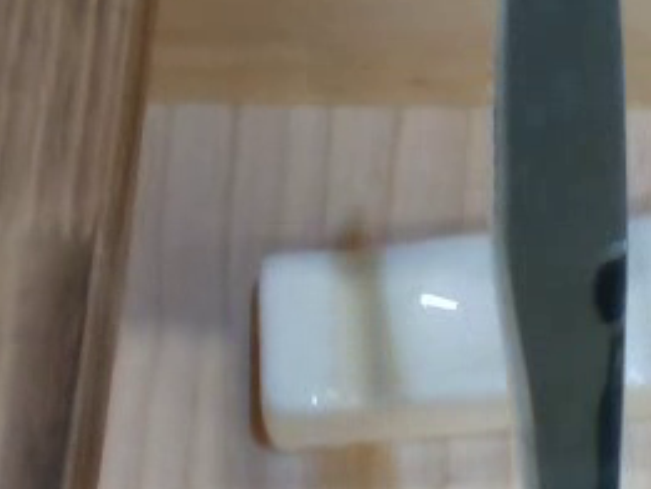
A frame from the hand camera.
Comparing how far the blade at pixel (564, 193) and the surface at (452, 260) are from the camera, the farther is the surface at (452, 260).
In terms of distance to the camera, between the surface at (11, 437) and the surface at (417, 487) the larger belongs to the surface at (417, 487).
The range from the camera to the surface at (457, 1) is 34 cm.
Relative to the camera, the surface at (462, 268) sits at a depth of 34 cm.
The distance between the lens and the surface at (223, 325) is 36 cm.
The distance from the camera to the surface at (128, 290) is 36 cm.
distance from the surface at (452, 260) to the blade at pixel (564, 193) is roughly 19 cm
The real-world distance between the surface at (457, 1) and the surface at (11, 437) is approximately 15 cm.
